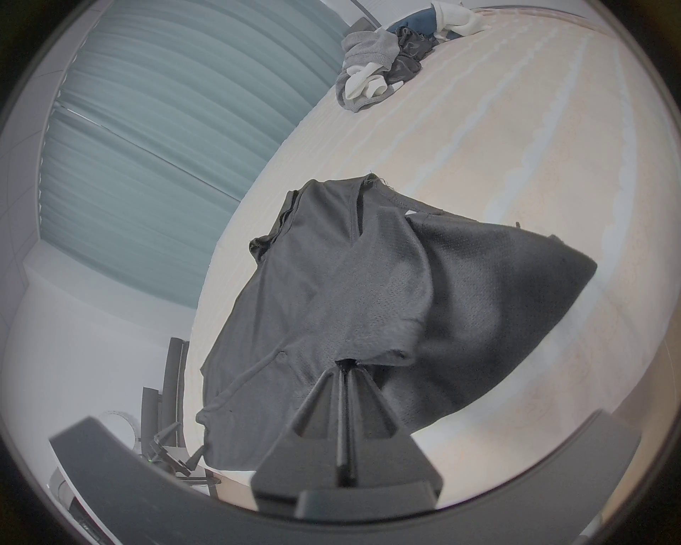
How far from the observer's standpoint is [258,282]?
0.951 feet

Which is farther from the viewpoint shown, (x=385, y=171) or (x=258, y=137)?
(x=258, y=137)

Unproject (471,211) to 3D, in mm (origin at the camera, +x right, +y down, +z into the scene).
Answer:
(94, -43, 110)

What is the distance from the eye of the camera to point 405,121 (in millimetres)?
199

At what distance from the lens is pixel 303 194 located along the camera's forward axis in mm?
268

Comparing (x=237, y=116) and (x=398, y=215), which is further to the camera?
(x=237, y=116)

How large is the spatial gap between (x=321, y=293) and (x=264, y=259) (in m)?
0.198

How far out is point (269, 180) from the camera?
677 mm

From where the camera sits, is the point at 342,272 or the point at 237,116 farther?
the point at 237,116

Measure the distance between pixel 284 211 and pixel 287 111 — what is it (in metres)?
1.389

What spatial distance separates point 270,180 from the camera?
0.637 metres

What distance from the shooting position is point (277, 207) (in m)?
0.400

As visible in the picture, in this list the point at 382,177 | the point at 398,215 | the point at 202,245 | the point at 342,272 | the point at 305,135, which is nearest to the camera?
the point at 398,215

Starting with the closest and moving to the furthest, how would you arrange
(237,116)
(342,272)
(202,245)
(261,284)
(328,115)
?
(342,272) < (261,284) < (328,115) < (237,116) < (202,245)

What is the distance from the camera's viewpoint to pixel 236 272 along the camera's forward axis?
1.561 feet

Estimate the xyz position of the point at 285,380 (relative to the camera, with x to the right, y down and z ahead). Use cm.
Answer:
(-5.4, 10.7, 16.4)

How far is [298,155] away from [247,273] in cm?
37.7

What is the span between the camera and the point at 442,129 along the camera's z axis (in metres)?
0.151

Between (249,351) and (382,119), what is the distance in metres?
0.414

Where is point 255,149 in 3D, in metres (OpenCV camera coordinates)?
(-0.667, -0.970, 1.203)

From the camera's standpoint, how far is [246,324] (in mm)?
276

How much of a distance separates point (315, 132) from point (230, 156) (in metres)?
1.147

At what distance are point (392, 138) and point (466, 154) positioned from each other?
0.380ft
